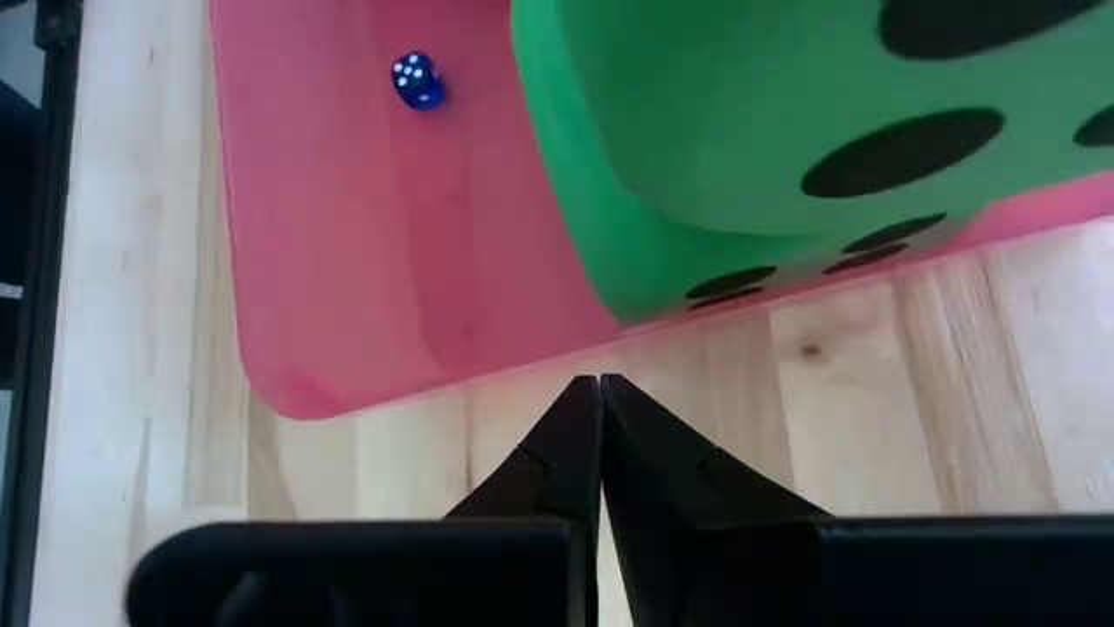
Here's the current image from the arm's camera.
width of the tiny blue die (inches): 0.6
